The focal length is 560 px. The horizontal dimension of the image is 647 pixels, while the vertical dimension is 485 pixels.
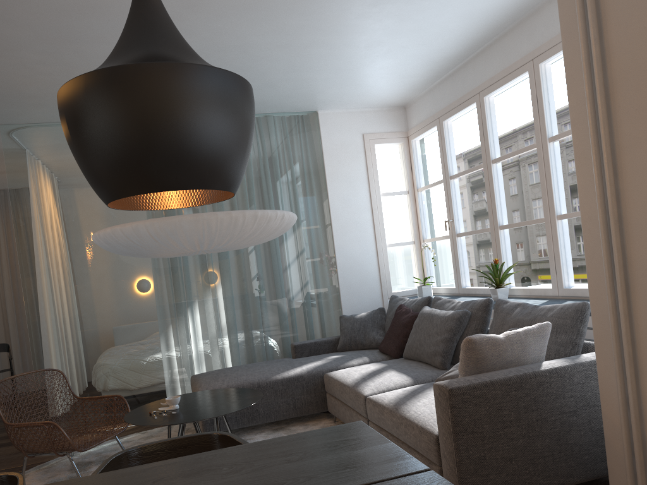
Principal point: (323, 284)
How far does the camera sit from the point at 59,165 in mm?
4946

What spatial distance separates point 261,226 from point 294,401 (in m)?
1.45

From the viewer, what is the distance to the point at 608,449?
2.31 metres

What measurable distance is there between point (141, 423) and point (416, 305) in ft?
8.07

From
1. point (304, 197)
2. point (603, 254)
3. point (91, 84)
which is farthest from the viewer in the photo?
point (304, 197)

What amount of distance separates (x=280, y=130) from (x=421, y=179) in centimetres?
3501

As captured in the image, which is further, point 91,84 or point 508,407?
point 508,407

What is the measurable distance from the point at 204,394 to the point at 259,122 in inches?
112

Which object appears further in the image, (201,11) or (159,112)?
(201,11)

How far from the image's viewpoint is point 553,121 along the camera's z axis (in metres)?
32.8

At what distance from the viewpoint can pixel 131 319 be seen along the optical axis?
5.10 metres

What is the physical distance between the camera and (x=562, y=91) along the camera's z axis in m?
25.2

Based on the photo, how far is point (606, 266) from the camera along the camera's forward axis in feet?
7.04

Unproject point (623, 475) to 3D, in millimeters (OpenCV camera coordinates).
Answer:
(1207, 769, 2245)

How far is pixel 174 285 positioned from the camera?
5.21 meters

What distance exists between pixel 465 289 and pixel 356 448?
3679 millimetres

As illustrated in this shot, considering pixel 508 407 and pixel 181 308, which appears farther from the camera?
pixel 181 308

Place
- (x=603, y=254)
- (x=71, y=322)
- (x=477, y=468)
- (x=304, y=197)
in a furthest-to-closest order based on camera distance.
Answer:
(x=304, y=197) → (x=71, y=322) → (x=477, y=468) → (x=603, y=254)

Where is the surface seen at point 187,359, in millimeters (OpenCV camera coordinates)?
(-1270, 699, 5237)

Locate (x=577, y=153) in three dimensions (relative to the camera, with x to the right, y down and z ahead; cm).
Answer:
(103, -53, 227)

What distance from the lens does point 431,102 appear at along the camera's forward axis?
5.30 m

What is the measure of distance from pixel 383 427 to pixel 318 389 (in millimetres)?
1246

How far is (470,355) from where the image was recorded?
2575mm
